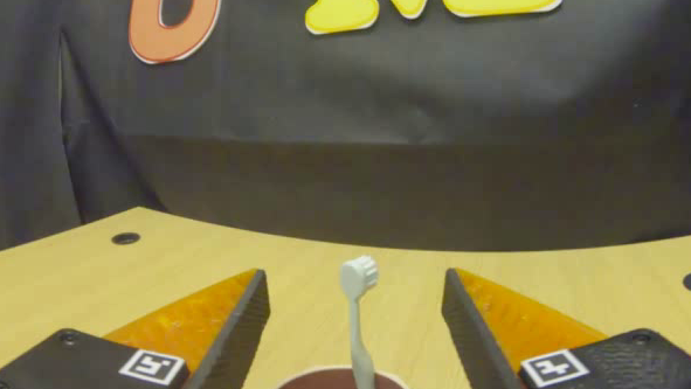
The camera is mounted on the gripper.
* **depth at the spot at (501, 40):** 378 mm
* **real distance the spot at (545, 205) to the spot at (125, 104):** 783 mm
* **farther of the spot at (545, 205) and the spot at (333, 190):** the spot at (333, 190)
* **the spot at (458, 147) vs the spot at (64, 26) nearer:** the spot at (458, 147)
* **Euclidean the spot at (333, 190)–the spot at (316, 327):** 226 mm
